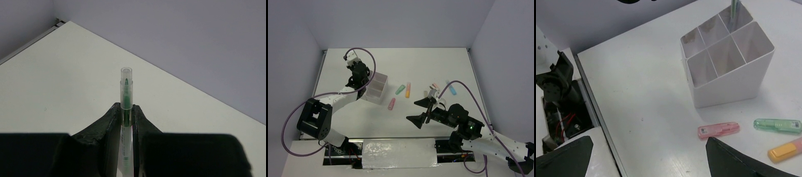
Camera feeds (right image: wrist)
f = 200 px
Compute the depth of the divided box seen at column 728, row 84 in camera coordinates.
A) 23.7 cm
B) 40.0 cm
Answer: B
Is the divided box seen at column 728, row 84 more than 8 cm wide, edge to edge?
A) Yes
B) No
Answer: A
